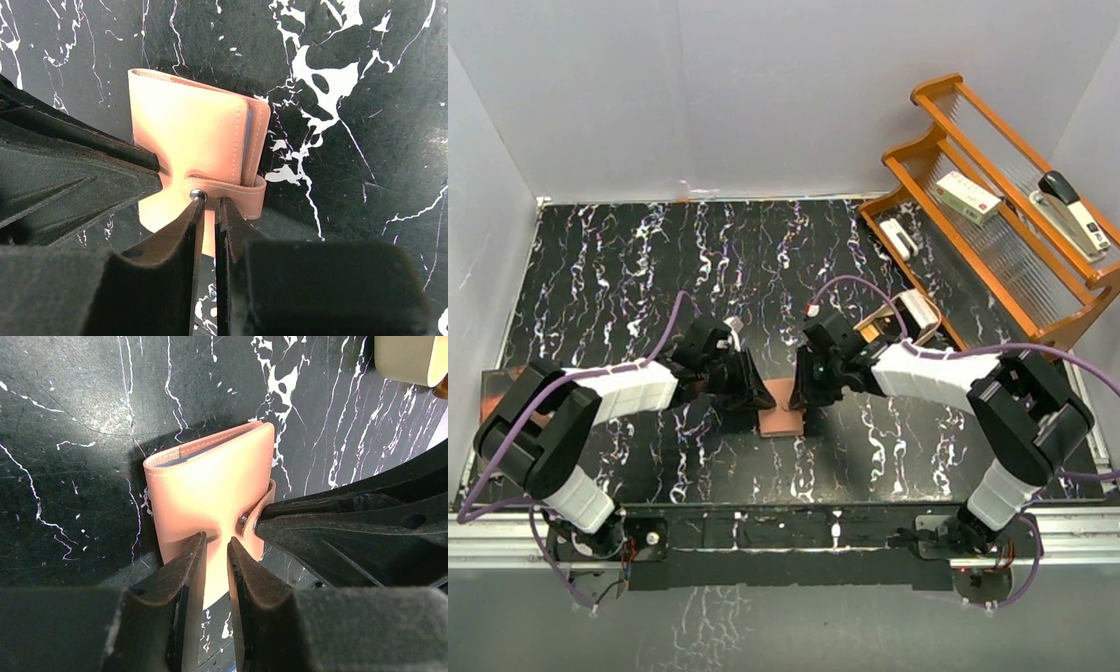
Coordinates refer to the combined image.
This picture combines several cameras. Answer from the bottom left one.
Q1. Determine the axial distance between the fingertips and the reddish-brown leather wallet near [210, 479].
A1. About 0.010 meters, forward only.

